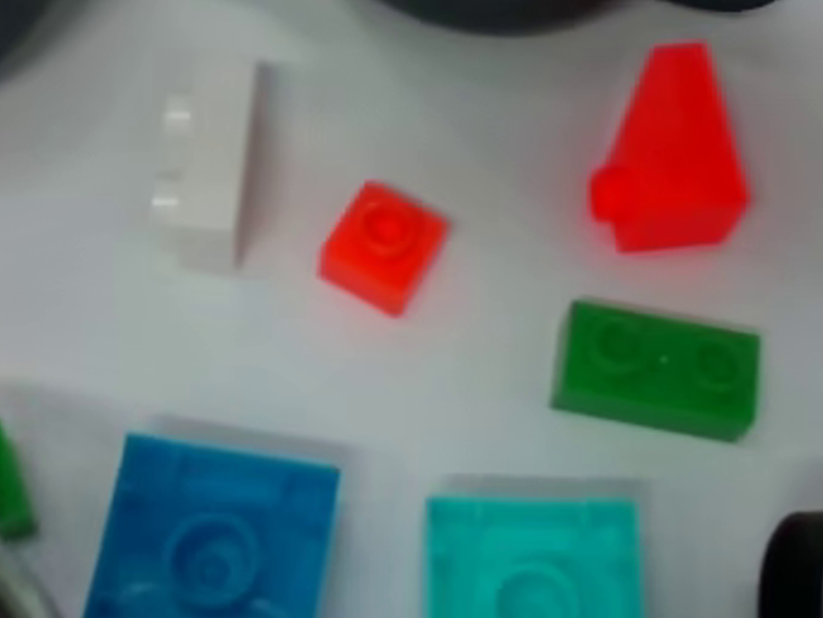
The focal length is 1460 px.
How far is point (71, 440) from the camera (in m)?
0.22
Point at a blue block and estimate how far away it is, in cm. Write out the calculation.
Location: (208, 578)
Endpoints: (101, 549), (323, 586)
Size in the image = √((323 - 101)² + (586 - 549)²) = 225 px
Actual size ≈ 3.2 cm
Depth = focal length · actual size / size in the image = 1460 · 3.2 / 225 = 20.8 cm
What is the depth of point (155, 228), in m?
0.24
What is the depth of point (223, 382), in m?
0.23
